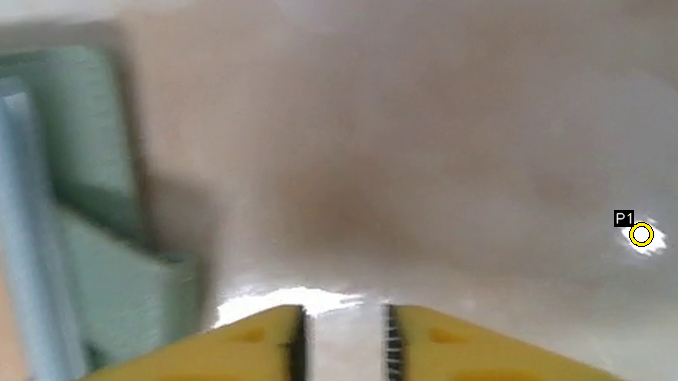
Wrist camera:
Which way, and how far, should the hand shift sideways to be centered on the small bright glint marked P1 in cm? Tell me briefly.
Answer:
My estimate is 5.1 centimeters right.
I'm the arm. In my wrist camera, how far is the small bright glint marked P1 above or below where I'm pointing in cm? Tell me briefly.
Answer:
You need 0.9 centimeters up.
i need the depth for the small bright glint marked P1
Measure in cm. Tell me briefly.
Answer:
It's roughly 10.1 centimeters from the lens.
